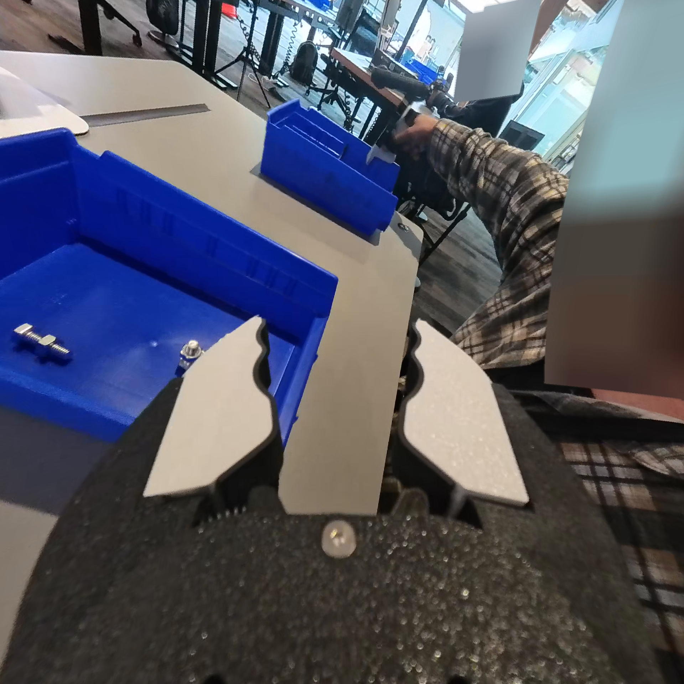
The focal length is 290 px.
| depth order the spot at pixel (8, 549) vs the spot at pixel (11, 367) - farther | The spot at pixel (11, 367). |
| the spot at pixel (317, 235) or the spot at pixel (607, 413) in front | The spot at pixel (607, 413). |
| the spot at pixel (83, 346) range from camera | 25.6 cm. |
